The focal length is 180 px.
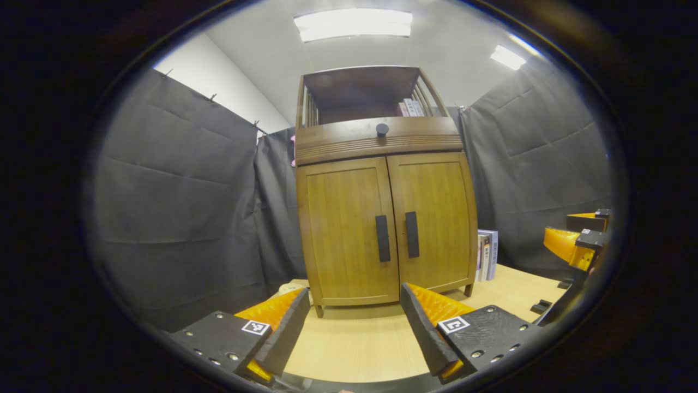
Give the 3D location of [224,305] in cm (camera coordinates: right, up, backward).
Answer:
(-81.5, -79.1, -71.6)

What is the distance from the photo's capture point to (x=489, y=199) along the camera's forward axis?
3.142 feet

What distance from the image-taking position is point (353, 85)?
0.838 meters

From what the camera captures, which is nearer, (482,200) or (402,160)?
(402,160)

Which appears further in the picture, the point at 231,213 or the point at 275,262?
the point at 275,262

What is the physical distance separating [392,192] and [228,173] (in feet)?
4.115

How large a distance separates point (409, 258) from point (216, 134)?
156.3cm

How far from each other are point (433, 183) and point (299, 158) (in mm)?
476

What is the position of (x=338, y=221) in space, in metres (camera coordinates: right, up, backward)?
(-0.032, -0.078, -0.555)

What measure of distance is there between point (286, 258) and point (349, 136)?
1204mm

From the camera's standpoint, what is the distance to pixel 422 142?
0.552 meters

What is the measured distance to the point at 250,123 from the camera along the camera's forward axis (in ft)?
4.860

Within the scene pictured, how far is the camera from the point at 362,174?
22.23 inches

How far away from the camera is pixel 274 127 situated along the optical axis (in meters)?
2.714

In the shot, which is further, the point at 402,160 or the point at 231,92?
the point at 231,92

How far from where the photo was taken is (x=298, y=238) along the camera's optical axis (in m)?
1.347

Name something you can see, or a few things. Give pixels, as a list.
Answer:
- bench (354, 344)

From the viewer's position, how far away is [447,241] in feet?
1.624
